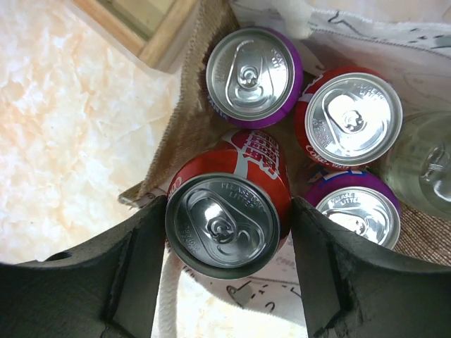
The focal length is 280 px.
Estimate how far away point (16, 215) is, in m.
0.370
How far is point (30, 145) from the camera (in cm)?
34.3
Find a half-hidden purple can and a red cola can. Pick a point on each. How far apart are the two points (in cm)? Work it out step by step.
Half-hidden purple can: at (254, 66), depth ≈ 16.5 cm
Red cola can: at (229, 203), depth ≈ 12.0 cm
Difference in the image plane ≈ 7.8 cm
Depth difference = 16.5 - 12.0 = 4.5 cm
Distance = sqrt(difference in the image plane^2 + depth difference^2) = sqrt(7.8^2 + 4.5^2) = 9.0 cm
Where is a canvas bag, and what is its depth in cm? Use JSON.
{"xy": [332, 39], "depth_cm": 15.3}
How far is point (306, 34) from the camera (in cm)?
14.0
